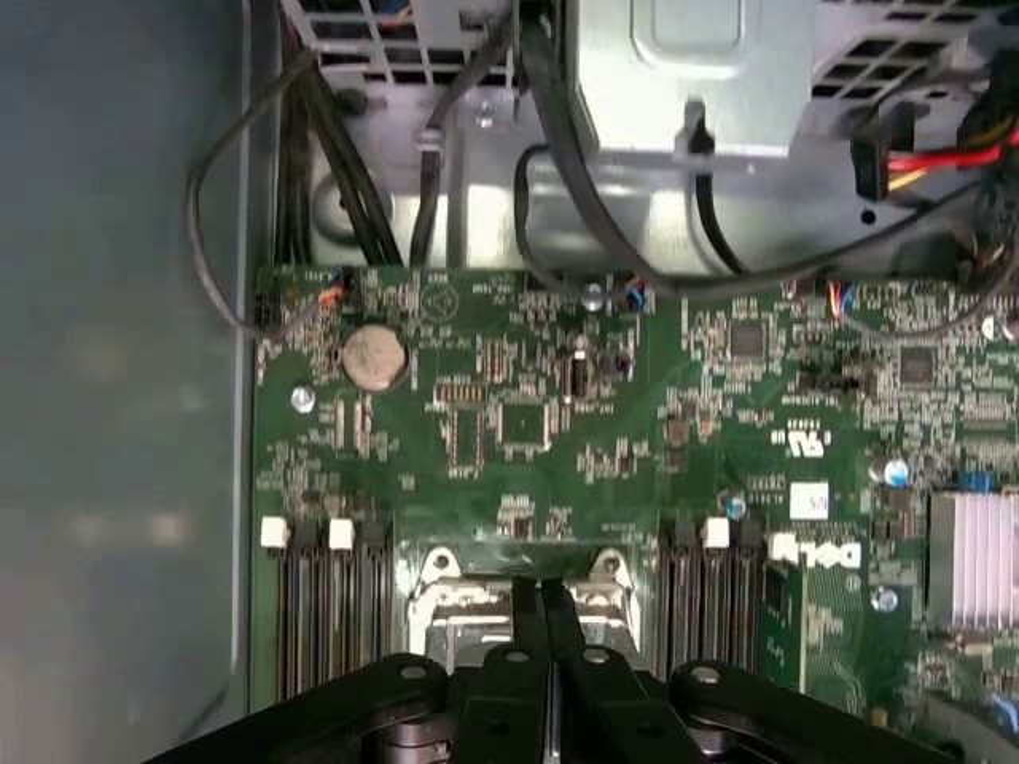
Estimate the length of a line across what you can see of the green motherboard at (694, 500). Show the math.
True size ≈ 24.6 cm
Edge pixels: (255, 485), (1004, 511)
Apparent size = √((1004 - 255)² + (511 - 485)²) = 749 px
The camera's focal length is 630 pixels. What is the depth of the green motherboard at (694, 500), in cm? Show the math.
Distance from the camera = focal length · true size / apparent size = 630 · 24.6 / 749 = 20.7 cm
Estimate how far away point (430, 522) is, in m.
0.210
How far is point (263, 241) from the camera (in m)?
0.216
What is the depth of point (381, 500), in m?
0.210
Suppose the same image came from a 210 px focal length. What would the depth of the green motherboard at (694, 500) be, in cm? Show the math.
Distance from the camera = focal length · true size / apparent size = 210 · 24.6 / 749 = 6.9 cm
